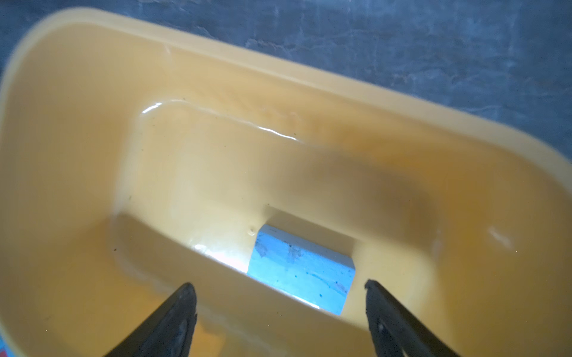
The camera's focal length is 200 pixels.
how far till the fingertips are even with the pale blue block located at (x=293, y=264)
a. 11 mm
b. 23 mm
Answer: b
